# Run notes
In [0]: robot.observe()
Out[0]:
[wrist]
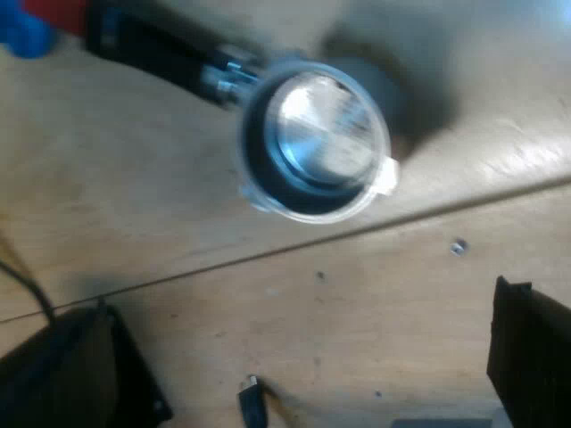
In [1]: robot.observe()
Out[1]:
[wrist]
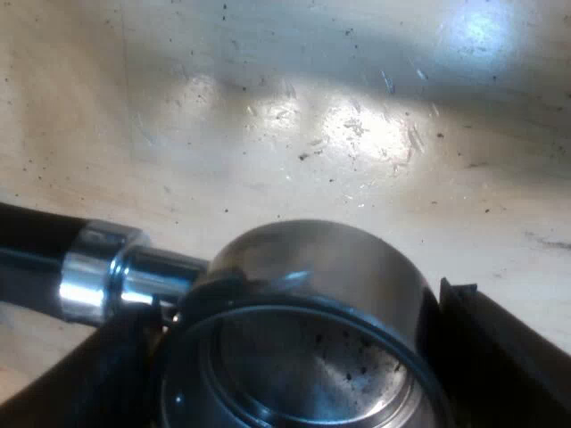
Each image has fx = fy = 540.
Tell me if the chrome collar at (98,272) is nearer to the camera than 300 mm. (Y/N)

Y

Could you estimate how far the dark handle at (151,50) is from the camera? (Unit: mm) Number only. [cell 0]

231

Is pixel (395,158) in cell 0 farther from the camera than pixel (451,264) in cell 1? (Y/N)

N

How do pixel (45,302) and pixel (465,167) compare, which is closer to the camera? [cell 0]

pixel (465,167)

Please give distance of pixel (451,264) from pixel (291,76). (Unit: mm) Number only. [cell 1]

106

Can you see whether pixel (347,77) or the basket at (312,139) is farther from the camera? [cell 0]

basket at (312,139)

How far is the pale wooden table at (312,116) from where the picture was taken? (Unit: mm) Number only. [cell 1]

236

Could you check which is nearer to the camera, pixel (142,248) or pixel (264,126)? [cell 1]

pixel (142,248)

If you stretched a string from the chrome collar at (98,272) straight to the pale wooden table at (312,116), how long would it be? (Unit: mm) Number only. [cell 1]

136

